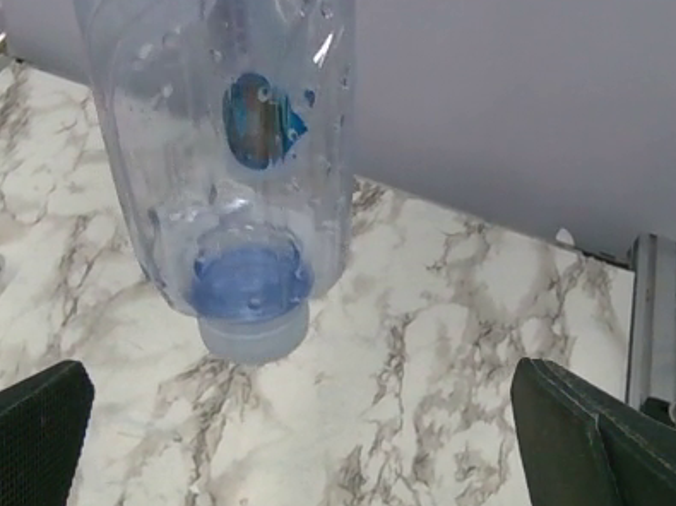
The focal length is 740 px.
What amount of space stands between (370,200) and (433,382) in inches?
8.56

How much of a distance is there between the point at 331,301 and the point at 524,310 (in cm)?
18.4

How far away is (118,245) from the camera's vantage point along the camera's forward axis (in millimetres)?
674

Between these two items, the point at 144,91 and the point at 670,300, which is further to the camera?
the point at 670,300

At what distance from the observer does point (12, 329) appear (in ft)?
1.966

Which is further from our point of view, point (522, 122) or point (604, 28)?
point (522, 122)

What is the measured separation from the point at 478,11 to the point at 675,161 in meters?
0.239

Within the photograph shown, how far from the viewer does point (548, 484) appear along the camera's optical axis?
0.128 metres

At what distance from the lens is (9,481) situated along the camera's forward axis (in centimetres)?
11.1

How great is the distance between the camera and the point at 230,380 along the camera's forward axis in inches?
23.54

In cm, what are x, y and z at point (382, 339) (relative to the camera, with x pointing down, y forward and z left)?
(7.6, 64.9, -3.9)

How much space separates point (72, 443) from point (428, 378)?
510 millimetres

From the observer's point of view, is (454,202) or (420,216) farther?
(454,202)

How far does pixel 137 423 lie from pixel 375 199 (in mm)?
337

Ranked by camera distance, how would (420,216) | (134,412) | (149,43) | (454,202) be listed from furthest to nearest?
(454,202), (420,216), (134,412), (149,43)

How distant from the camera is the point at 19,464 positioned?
115 millimetres

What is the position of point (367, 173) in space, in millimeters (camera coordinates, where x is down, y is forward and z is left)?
(-88, 838, -32)

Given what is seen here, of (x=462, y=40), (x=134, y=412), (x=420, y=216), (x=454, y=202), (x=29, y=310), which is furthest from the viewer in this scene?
(x=454, y=202)

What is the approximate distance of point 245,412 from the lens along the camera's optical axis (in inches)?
22.87

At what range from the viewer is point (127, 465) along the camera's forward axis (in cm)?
53.7

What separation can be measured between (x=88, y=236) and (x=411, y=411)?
33.0cm

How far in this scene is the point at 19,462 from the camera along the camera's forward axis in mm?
115

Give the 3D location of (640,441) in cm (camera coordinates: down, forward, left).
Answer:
(2.5, 9.8, -4.0)
